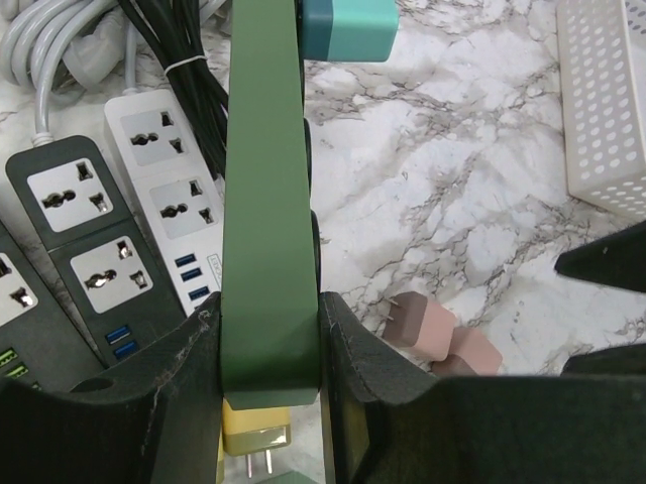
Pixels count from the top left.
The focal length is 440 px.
which farther the green power strip located at <270, 202> vs the white power strip located at <169, 192>: The white power strip.
lens-to-teal plug located at <348, 25> distance: 21.3 cm.
measured depth of the spot at pixel <78, 214>: 23.3 cm.
